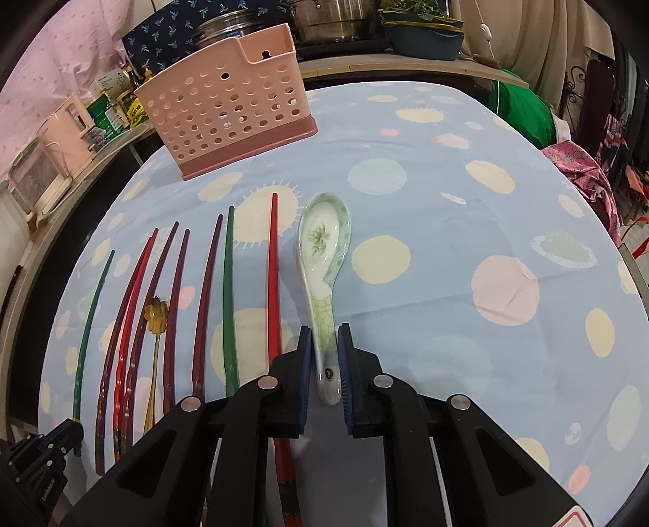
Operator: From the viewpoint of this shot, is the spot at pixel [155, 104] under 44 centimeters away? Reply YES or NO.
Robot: YES.
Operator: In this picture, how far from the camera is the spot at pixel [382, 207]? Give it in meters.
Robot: ~0.169 meters.
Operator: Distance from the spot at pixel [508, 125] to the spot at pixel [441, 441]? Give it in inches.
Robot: ~14.9 inches.
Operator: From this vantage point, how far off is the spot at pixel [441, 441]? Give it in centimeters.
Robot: ~5.7 centimeters.
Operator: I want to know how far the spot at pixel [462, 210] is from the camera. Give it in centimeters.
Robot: ~15.5 centimeters.
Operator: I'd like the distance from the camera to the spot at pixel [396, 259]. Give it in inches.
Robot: ~5.7 inches.
